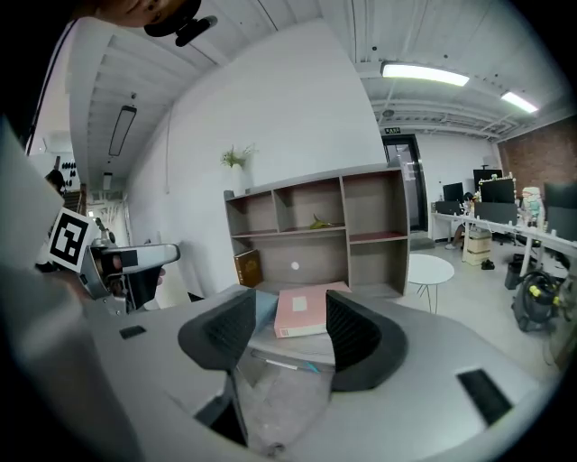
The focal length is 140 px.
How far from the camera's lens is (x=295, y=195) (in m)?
0.732

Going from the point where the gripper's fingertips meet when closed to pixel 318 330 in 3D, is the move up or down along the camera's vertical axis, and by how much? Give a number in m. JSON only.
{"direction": "down", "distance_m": 0.310}

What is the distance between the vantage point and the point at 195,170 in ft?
3.331

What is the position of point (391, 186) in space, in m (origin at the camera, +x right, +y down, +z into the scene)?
(0.477, -0.193, 0.548)

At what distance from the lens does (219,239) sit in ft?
3.271

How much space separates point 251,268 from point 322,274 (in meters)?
0.427

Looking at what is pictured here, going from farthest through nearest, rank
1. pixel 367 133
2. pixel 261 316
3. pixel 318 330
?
1. pixel 367 133
2. pixel 261 316
3. pixel 318 330

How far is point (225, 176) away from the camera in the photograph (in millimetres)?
893

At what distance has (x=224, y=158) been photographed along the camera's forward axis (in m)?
0.733

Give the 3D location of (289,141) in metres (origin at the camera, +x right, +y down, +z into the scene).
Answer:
(-0.009, -0.490, 0.703)

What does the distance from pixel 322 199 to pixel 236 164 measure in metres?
0.548

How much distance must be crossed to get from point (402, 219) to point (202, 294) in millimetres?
1812

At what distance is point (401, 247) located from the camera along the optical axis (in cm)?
51.4

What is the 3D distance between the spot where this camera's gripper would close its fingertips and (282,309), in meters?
0.476

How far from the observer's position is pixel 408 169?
2.490 metres

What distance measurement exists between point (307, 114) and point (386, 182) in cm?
56.8

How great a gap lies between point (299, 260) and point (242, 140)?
87.2 cm

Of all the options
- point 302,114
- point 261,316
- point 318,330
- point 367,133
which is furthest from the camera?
point 302,114

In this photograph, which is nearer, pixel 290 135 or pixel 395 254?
pixel 395 254

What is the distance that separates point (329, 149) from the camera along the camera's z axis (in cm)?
63.9

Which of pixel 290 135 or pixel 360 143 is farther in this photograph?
pixel 290 135

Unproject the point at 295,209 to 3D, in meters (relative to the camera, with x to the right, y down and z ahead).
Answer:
(0.021, -0.095, 0.744)

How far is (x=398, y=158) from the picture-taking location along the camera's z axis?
425 mm

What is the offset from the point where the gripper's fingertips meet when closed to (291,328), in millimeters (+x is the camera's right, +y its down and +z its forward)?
(8, 291, 295)

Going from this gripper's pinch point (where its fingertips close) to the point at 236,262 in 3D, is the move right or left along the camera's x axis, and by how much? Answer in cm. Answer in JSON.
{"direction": "left", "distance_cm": 30.5}

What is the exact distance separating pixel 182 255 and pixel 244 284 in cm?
108.6
